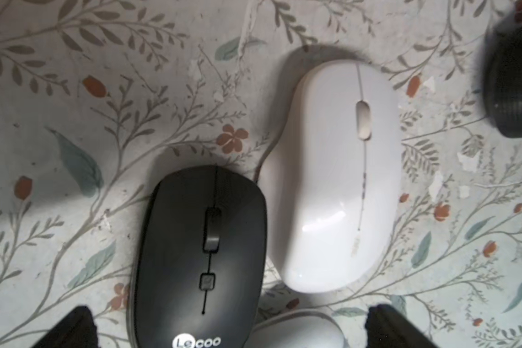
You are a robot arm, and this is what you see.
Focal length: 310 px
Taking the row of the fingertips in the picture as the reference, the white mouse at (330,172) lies above it.
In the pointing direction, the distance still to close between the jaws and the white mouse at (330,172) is 5 cm.
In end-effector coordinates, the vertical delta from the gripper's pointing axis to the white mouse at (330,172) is 2 cm up.
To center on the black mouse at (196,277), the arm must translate left.
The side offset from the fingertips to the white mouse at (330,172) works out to 4 cm right.
